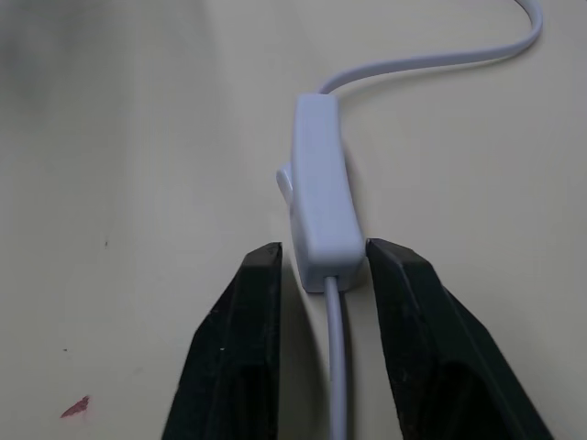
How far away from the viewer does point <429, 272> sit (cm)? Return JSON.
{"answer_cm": 7.4}

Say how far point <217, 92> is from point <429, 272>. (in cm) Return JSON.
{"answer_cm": 12.2}

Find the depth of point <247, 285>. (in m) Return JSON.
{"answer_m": 0.074}

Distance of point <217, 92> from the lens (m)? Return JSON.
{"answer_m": 0.157}

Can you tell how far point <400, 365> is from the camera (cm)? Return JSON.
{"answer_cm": 7.4}

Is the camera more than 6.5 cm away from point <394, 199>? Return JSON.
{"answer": true}

